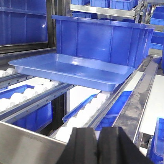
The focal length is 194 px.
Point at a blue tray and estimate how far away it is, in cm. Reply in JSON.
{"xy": [73, 68], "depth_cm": 70.0}
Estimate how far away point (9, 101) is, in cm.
38.3
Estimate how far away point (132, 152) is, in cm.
8.5
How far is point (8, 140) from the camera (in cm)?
27.6
